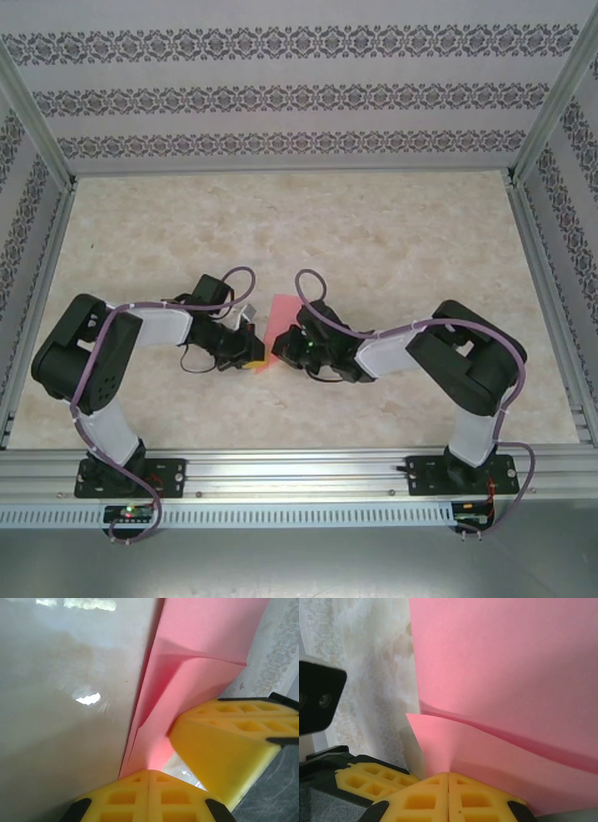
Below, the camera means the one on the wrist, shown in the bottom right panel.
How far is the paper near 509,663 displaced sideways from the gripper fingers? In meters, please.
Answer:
right: 0.02 m
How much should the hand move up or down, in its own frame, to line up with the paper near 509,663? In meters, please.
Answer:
up: 0.06 m
